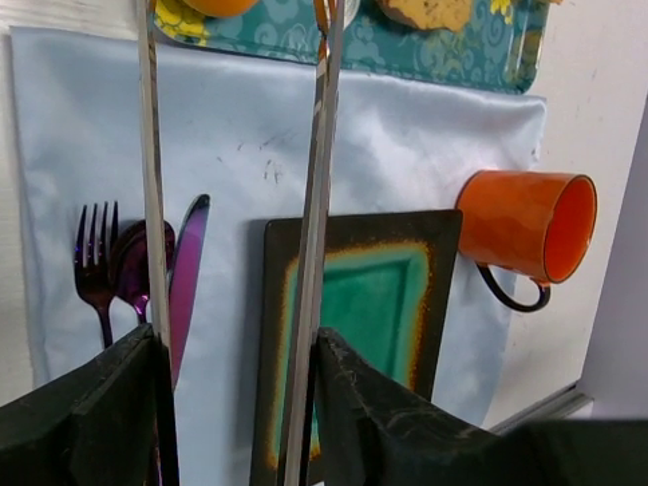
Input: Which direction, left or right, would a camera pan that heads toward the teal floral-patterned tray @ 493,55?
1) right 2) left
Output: 1
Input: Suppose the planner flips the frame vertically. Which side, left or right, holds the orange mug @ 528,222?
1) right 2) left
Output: 1
